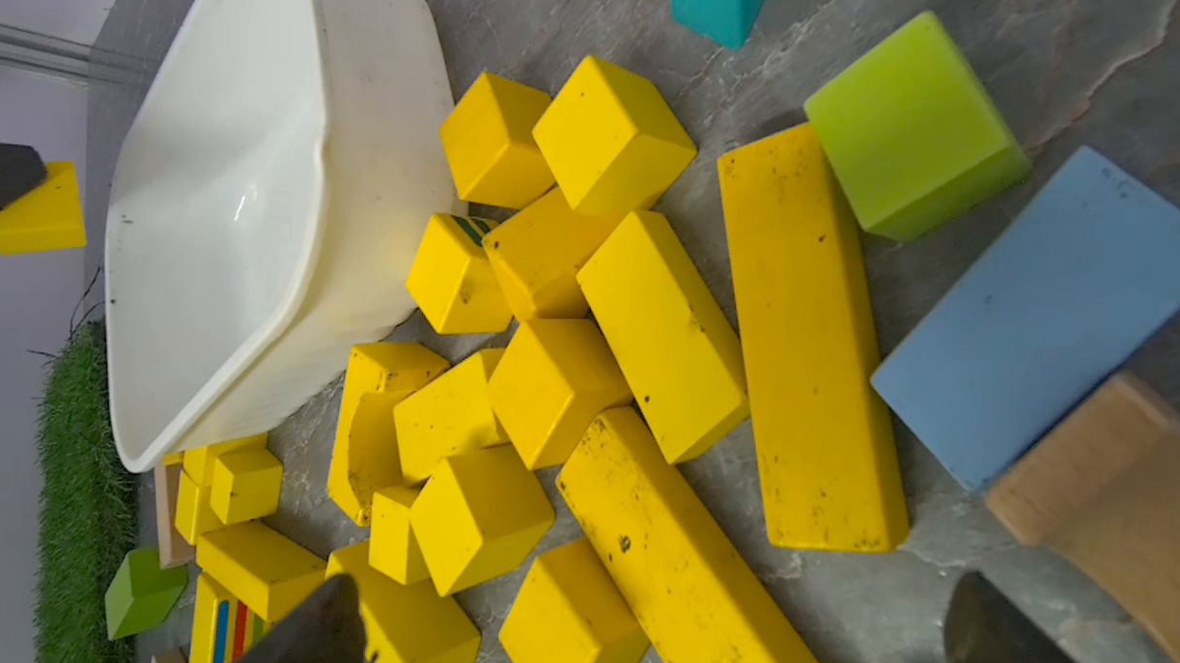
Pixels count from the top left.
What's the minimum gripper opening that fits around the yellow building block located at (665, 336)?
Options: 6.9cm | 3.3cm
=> 3.3cm
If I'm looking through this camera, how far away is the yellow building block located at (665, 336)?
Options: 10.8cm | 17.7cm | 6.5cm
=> 17.7cm
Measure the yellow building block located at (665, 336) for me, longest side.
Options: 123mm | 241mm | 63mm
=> 63mm
